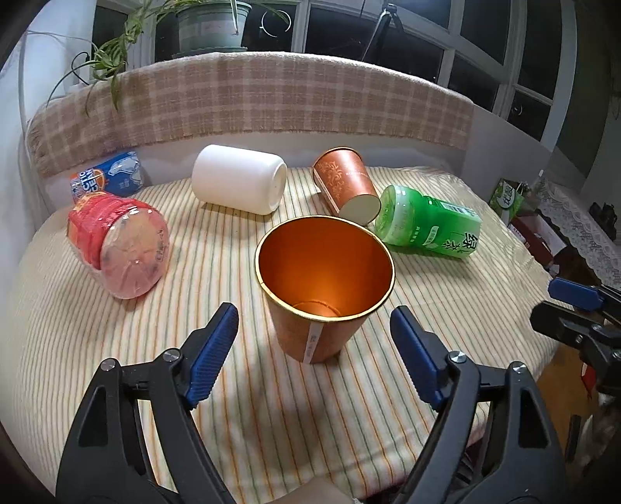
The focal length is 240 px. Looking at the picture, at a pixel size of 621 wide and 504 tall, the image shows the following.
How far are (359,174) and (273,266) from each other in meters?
0.171

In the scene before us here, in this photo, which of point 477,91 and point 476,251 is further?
point 477,91

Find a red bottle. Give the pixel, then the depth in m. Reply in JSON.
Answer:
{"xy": [120, 248], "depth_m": 0.137}

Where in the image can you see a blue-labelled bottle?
(105, 180)

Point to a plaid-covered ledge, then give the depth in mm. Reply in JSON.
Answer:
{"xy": [252, 105], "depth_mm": 303}

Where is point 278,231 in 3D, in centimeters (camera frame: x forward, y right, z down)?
(13.2, -1.8, -0.8)

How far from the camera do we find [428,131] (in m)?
0.412

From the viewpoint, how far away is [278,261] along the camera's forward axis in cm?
14.0

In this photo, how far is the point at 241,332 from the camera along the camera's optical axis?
0.168 metres

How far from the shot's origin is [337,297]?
0.170 metres

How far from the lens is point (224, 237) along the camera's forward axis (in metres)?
0.242

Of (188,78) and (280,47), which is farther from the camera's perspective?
(280,47)

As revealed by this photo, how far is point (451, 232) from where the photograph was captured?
0.226m

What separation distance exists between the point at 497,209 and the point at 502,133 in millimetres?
274

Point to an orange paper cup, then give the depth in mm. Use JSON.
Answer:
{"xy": [324, 287], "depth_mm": 171}

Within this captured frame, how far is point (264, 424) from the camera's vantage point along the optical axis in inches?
4.69

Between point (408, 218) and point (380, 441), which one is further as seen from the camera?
point (408, 218)

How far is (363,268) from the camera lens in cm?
14.4

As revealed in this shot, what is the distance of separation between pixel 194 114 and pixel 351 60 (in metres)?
0.262

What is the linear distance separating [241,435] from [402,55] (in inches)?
58.75

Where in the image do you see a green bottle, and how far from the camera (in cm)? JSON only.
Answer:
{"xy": [427, 221], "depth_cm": 22.2}

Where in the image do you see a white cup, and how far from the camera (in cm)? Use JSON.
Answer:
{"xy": [241, 184], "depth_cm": 23.6}

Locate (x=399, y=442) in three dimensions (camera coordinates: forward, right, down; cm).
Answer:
(11.2, 5.9, 13.4)
